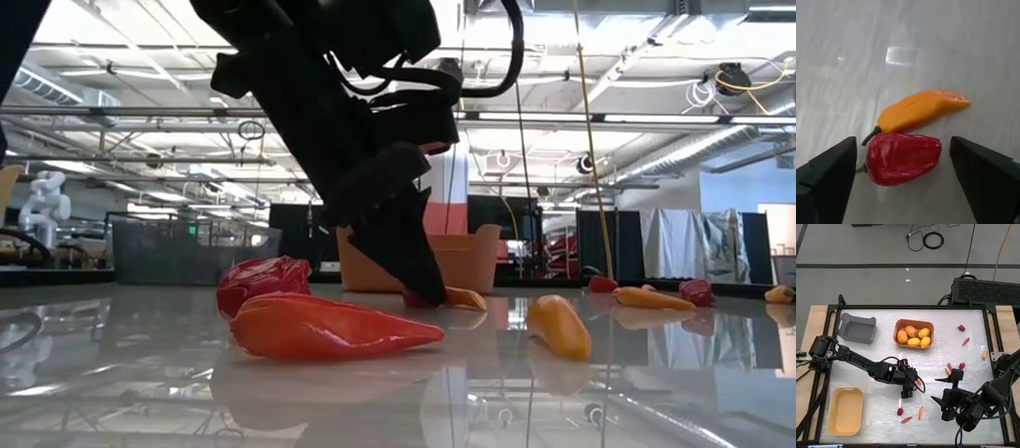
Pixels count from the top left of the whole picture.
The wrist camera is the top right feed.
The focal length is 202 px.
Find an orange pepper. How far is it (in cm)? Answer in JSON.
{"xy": [922, 110], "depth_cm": 11.0}
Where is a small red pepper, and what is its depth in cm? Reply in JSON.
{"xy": [903, 158], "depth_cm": 9.6}
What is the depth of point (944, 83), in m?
0.12
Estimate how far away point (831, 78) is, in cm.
13.3
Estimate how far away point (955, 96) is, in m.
0.12
